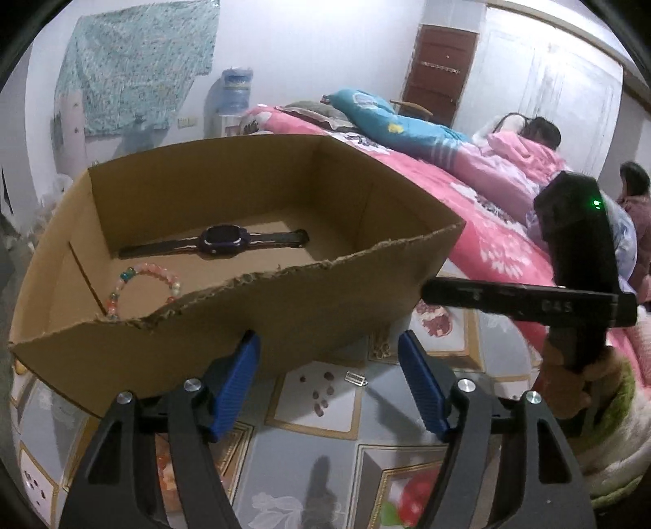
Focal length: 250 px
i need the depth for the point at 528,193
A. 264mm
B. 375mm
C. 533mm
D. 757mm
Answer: C. 533mm
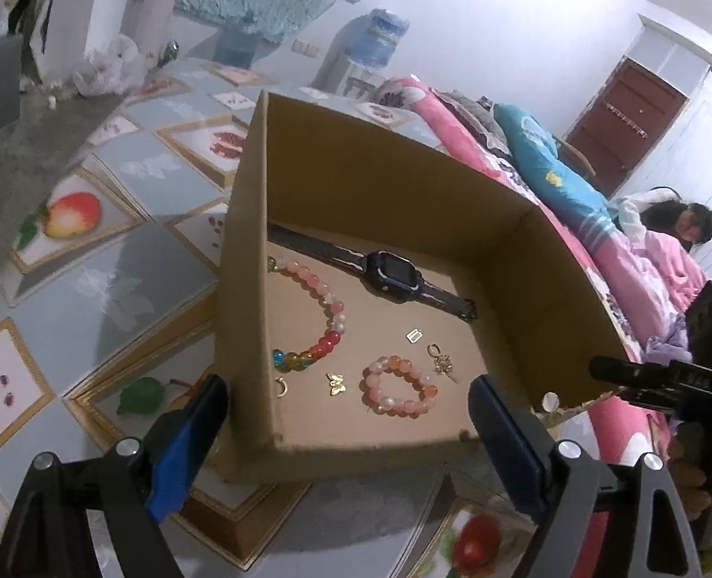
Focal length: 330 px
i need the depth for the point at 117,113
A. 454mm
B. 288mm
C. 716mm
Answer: B. 288mm
